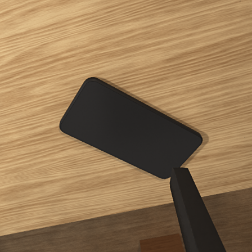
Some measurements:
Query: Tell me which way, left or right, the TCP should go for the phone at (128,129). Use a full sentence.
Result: To reach the phone at (128,129), the hand has to go right.
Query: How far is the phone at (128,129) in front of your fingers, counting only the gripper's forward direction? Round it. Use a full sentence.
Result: The axial distance from the jaws to the phone at (128,129) is 8 in.
